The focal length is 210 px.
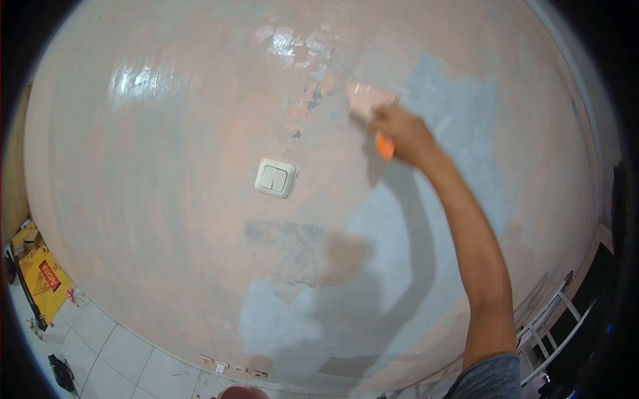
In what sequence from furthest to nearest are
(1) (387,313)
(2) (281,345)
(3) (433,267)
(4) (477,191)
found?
1. (2) (281,345)
2. (1) (387,313)
3. (3) (433,267)
4. (4) (477,191)

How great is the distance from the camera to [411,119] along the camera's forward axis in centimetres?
26.5

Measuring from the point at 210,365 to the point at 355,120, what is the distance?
1.411 meters

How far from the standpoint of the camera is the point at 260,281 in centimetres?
58.2

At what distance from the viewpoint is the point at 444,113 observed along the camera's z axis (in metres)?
0.384

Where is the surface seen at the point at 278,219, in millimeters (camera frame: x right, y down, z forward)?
(-87, 17, 497)

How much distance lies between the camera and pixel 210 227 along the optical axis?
506mm

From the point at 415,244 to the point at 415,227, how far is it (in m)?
0.056

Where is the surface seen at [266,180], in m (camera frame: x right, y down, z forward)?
(-0.103, -0.068, 0.439)

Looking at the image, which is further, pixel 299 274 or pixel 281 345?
pixel 281 345

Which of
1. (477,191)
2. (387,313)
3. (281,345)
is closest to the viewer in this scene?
(477,191)

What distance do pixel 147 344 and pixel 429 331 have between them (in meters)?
1.791

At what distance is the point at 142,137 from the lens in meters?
0.401

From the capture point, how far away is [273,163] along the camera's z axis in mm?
426

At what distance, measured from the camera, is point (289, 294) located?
1.975ft

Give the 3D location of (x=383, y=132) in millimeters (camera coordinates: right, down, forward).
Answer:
(110, -125, 295)

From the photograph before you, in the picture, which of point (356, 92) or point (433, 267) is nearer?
point (356, 92)

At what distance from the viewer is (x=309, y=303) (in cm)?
61.8

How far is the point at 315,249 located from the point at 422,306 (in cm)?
50.8

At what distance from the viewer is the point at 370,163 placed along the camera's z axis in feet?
1.431

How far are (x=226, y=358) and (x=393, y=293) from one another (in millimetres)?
930

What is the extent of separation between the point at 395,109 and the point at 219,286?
0.682 meters

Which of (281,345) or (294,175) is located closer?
(294,175)
